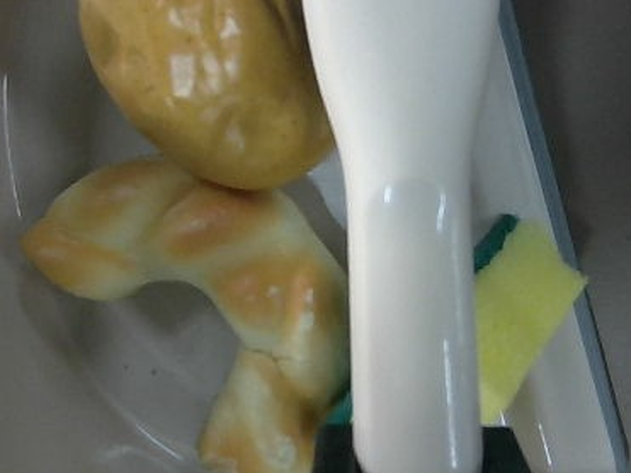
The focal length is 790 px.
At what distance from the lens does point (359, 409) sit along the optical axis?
0.145m

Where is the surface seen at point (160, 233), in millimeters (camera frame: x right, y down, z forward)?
(-40, -1, 210)

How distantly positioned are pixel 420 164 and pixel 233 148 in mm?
60

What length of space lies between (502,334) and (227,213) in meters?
0.078

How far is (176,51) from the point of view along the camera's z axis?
7.13 inches

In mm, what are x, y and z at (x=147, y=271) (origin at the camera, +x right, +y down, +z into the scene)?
(-45, 9, 216)

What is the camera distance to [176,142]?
19.2cm

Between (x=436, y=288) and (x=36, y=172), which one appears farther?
(x=36, y=172)

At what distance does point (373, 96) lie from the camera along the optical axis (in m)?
0.146

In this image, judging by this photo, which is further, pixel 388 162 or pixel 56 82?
pixel 56 82

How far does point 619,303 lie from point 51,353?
0.551ft

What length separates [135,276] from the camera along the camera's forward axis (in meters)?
0.218

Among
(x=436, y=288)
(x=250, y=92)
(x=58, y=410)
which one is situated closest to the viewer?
(x=436, y=288)

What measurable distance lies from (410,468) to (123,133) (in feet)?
0.467

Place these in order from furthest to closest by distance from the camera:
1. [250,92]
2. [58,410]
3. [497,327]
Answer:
[58,410] > [497,327] > [250,92]

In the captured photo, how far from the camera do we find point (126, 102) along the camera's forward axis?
194 millimetres

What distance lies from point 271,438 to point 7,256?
0.327ft

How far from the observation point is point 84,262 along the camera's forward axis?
0.707 feet

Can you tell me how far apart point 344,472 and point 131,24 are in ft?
0.366

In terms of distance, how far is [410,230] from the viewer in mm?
143

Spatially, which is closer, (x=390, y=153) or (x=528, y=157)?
(x=390, y=153)

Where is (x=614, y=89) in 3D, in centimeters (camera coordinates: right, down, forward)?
(8.0, -3.9, 20.6)

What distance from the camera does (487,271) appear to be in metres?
0.207
